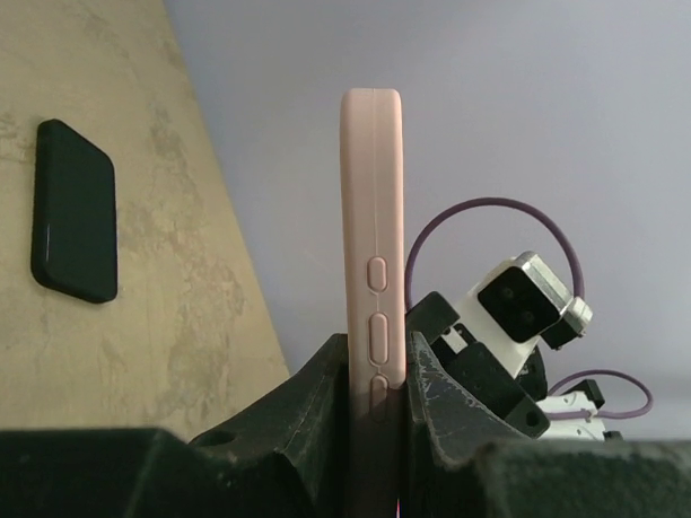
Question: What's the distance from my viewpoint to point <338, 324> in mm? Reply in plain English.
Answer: From where the picture was taken, point <338, 324> is about 821 mm away.

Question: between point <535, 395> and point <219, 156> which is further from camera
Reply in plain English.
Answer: Between point <535, 395> and point <219, 156>, the greater distance from the camera belongs to point <219, 156>.

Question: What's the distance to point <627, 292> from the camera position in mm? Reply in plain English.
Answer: The distance between the lens and point <627, 292> is 741 mm.

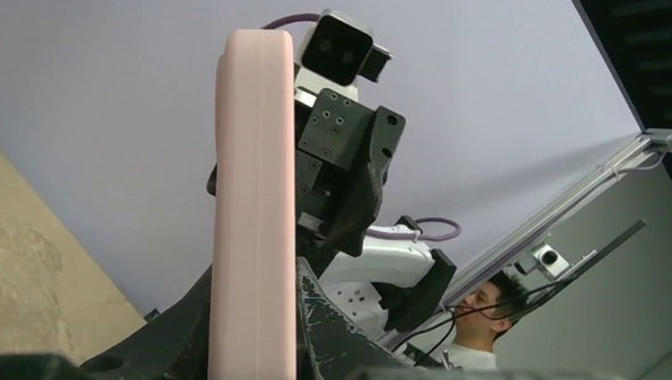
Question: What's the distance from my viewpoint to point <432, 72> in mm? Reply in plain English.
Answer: From where the picture was taken, point <432, 72> is about 850 mm away.

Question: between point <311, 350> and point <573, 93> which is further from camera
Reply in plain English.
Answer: Between point <311, 350> and point <573, 93>, the greater distance from the camera belongs to point <573, 93>.

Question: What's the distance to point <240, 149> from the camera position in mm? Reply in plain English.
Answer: The distance between the lens and point <240, 149> is 73 mm.

